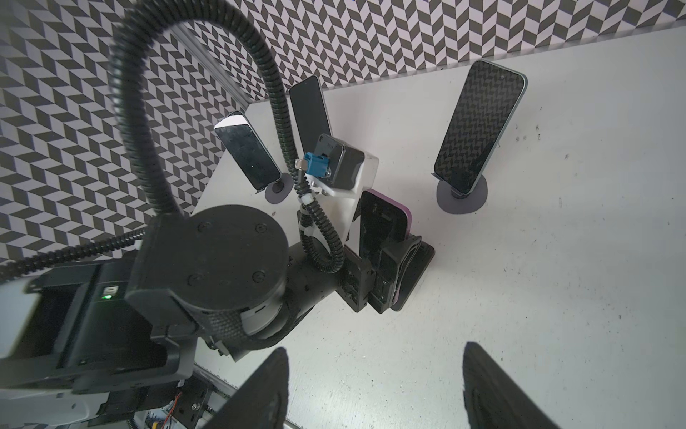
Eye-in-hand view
In camera coordinates, pixel (508, 62) has a depth of 0.480 m.
Pixel (208, 285) has a depth from the camera of 0.112 m.
The distance between the lens and pixel (119, 190) is 0.613 m.
Between pixel (230, 74) and pixel (415, 353), the one that comes first in depth is pixel (415, 353).
The segment joining pixel (230, 74) and pixel (119, 190) has a length of 0.466 m.
